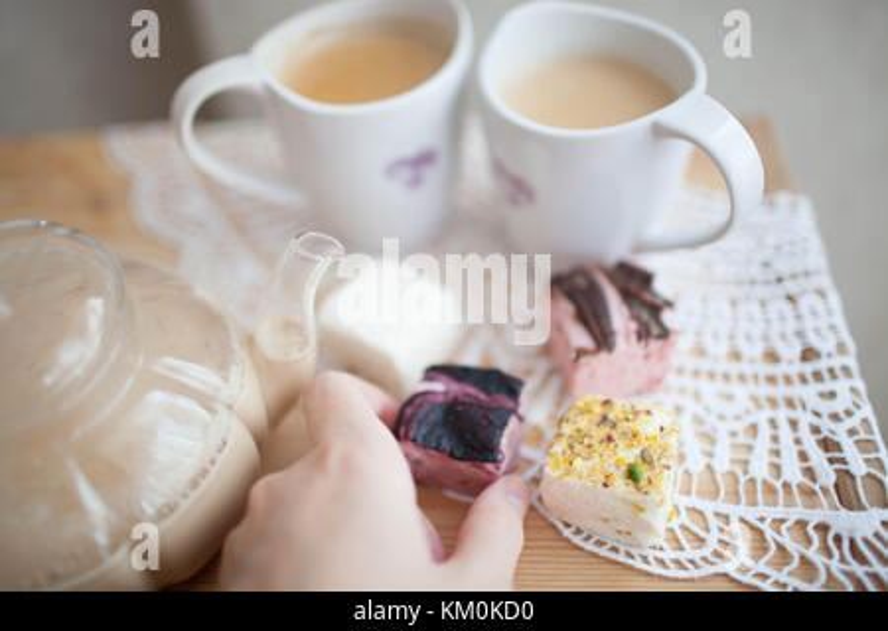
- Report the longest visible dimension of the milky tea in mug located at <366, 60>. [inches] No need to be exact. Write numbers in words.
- Three inches.
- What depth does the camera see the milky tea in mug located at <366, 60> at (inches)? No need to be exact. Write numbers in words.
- Eighteen inches.
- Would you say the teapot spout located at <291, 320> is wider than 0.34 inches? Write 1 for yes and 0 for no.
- 1
